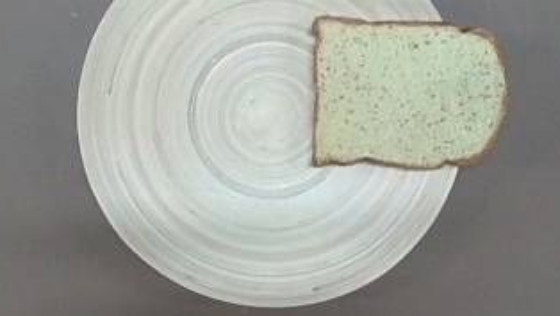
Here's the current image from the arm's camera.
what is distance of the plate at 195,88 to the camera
55.3 centimeters
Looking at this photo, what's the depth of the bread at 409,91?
51.3 centimeters
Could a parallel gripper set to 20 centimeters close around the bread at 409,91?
yes
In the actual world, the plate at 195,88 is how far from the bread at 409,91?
16.7 centimeters
